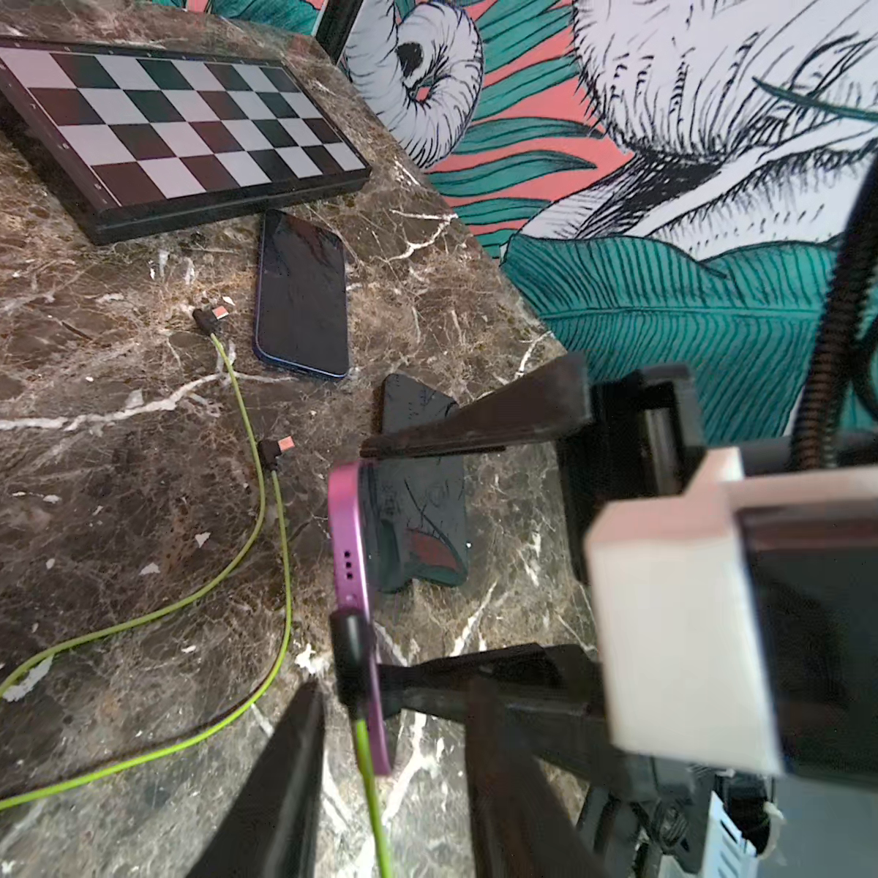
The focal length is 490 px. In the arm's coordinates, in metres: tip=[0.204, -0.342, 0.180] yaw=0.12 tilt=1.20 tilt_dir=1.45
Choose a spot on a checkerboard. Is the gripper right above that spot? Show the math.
Checkerboard: pixel (172, 114)
Where the gripper would land: (185, 777)
Offset right in the image ≈ -0.111 m
Offset up in the image ≈ 0.380 m
Image right, in the arm's axes = (cos(yaw), sin(yaw)) = (cos(0.12), sin(0.12)) = (0.993, 0.120)
Image up, in the arm's axes = (-sin(yaw), cos(yaw)) = (-0.120, 0.993)
Move = offset right · image right + offset up · image up = -0.111 · (0.993, 0.120) + 0.380 · (-0.120, 0.993) = (-0.156, 0.364) m
Target = tip + move = (0.204, -0.342) + (-0.156, 0.364) = (0.048, 0.022) m
Distance to move = √((-0.156)² + 0.364²) = 0.396 m
Lined up (within 0.02 m)? 0.396 ≥ 0.02, so no
